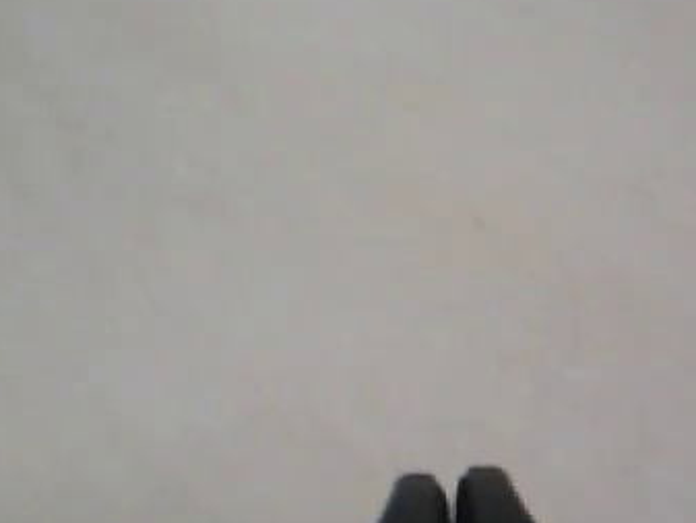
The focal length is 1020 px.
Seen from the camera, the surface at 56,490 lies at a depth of 26 cm.
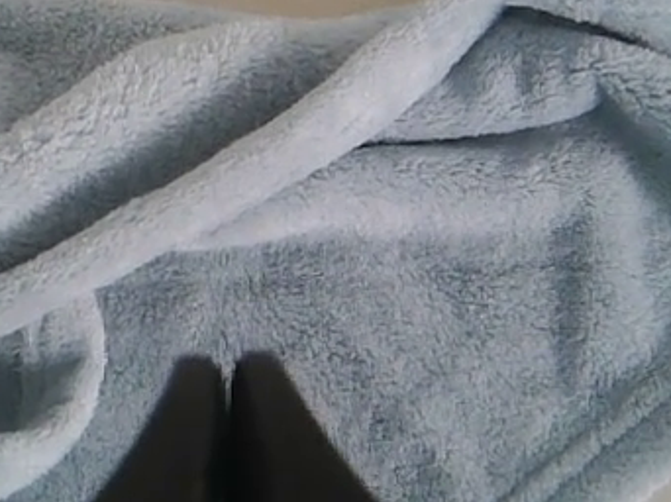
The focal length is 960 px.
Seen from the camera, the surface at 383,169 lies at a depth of 27 cm.
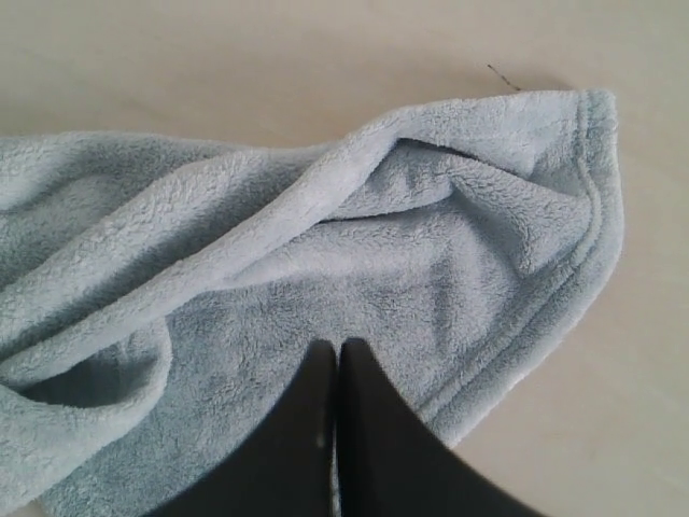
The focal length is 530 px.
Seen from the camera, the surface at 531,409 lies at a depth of 26 cm.
